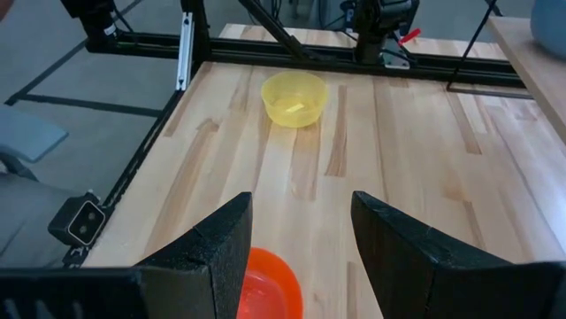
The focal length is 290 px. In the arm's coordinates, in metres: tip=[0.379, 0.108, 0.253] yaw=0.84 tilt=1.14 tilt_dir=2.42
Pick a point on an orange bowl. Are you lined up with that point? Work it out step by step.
Orange bowl: at (264, 283)
Spot straight below the gripper: below the image
Gap right in the image ≈ -0.035 m
Gap up in the image ≈ 0.066 m
Image right, in the arm's axes = (cos(yaw), sin(yaw)) = (cos(0.84), sin(0.84)) = (0.667, 0.745)
Image up, in the arm's axes = (-sin(yaw), cos(yaw)) = (-0.745, 0.667)
Move = gap right × image right + gap up × image up = -0.035 × (0.667, 0.745) + 0.066 × (-0.745, 0.667) = (-0.073, 0.018) m
Target = tip + move = (0.379, 0.108) + (-0.073, 0.018) = (0.306, 0.126) m
Length of the move = √((-0.073)² + 0.018²) = 0.075 m
Lined up (within 0.02 m)? 0.075 ≥ 0.02, so no
